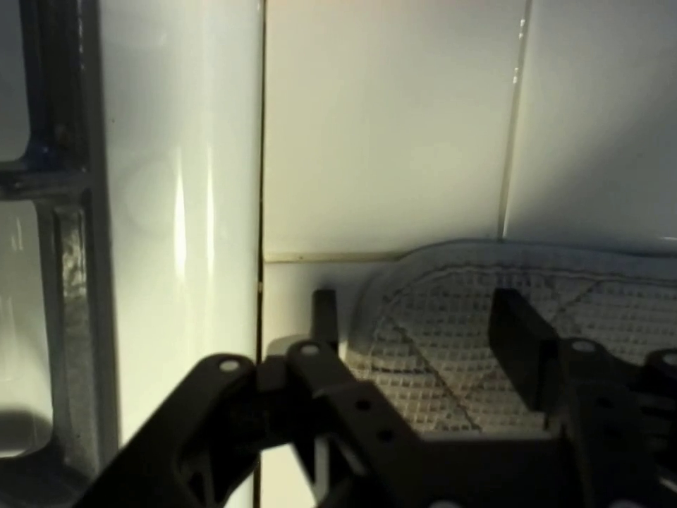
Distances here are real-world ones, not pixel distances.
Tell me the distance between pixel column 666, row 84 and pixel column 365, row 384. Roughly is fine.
approx 6 inches
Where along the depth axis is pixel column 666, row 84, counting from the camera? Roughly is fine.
Close to 7 inches.
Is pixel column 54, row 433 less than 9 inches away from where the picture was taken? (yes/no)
yes
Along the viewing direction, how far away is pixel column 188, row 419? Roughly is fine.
I'd say 4 inches.
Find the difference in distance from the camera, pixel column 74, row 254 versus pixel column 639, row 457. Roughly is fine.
It's 3 inches deeper.
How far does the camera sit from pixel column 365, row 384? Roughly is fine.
4 inches or so.
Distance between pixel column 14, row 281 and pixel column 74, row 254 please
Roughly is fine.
Looks like 2 inches.
